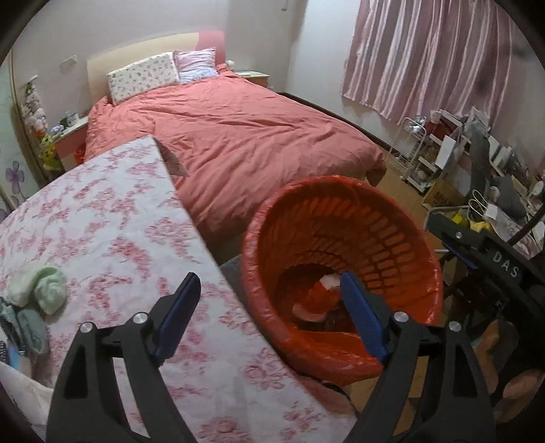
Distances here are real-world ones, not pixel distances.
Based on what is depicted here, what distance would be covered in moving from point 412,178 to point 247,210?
1.765 metres

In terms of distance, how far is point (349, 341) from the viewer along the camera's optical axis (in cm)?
17.7

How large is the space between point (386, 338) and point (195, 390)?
14.3 cm

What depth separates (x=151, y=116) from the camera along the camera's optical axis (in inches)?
39.68

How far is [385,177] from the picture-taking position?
5.376 ft

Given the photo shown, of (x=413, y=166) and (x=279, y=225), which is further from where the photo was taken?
(x=413, y=166)

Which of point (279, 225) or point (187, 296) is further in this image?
point (279, 225)

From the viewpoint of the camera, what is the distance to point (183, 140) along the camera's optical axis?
2.673 feet

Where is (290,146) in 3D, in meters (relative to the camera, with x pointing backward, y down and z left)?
(-0.834, -0.320, -0.079)

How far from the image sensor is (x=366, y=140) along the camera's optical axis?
3.303 ft

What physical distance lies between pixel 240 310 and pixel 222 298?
19mm

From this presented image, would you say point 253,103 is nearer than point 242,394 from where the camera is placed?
No

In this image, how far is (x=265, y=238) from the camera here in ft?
0.863

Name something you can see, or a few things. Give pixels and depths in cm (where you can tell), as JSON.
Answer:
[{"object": "orange slatted bin", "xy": [375, 232], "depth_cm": 33.3}, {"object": "salmon cover", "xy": [238, 136], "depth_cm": 86.6}, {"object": "black body marked DAS", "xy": [504, 266]}, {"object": "pink floral cloth", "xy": [112, 222], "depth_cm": 20.6}]

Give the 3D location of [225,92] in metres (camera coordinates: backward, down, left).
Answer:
(-1.330, -0.980, 0.346)

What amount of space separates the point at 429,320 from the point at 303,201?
0.808 feet

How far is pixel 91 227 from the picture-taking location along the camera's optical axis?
0.196 meters

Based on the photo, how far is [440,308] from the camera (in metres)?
0.182
